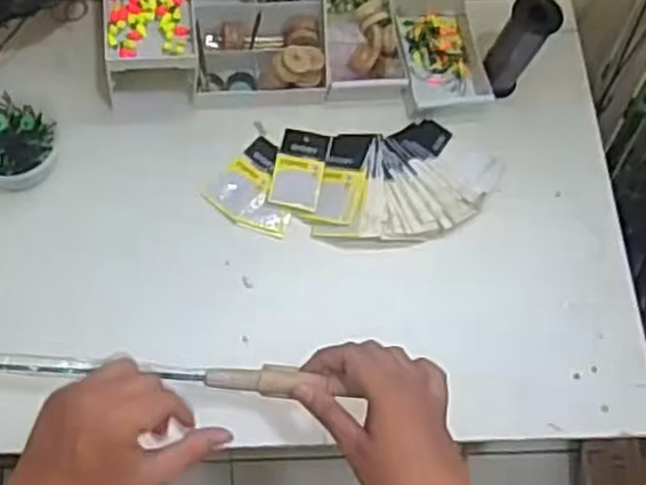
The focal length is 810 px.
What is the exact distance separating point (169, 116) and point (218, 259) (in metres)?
0.162

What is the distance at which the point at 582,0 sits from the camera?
96.8cm

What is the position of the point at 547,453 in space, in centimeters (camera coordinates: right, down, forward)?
(36.9, 35.7, 143.2)

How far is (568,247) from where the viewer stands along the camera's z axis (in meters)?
0.852

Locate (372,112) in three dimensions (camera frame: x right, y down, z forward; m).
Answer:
(0.048, -0.138, 0.878)

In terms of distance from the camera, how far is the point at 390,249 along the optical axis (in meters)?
0.822

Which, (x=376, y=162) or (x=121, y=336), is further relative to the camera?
(x=376, y=162)

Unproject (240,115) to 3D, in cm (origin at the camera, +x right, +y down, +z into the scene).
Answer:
(-9.0, -13.4, 85.3)

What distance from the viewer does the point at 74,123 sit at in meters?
0.798

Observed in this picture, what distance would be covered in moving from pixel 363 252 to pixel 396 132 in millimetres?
147

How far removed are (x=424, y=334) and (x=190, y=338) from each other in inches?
8.79

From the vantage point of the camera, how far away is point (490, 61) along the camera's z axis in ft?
2.911

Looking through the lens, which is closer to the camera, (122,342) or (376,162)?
(122,342)

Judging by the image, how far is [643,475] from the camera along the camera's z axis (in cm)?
127.7

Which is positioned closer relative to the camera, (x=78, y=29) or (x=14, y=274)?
(x=14, y=274)

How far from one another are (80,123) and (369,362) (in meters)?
0.402

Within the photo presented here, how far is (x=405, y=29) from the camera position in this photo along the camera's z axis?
925 millimetres

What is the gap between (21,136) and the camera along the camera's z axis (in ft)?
2.502

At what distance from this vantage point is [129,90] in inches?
32.61

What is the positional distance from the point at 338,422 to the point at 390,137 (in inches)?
14.23

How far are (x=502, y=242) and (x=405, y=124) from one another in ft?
0.530
